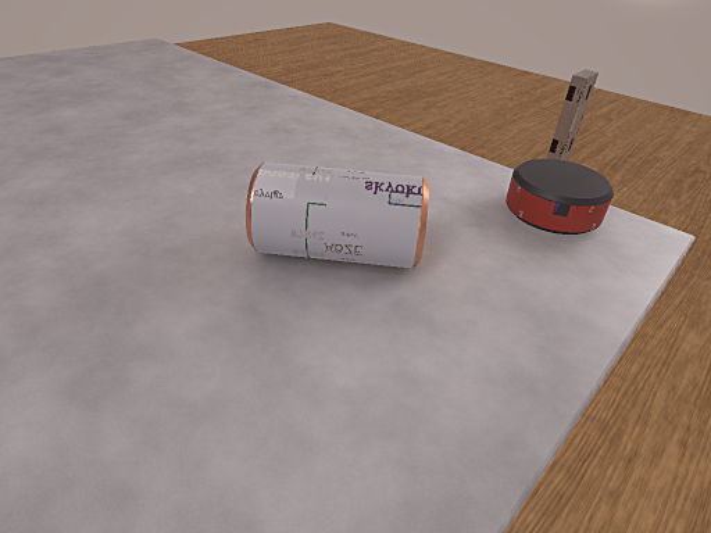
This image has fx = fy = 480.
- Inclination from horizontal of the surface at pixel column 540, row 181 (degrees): 1 deg
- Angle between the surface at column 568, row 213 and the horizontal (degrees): 90 deg
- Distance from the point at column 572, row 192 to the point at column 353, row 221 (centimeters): 20 centimeters
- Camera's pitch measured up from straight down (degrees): 53 deg
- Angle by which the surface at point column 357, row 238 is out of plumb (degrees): 5 deg
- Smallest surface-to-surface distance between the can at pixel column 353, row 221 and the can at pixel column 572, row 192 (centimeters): 10 centimeters
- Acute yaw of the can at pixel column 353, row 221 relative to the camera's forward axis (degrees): 87 deg
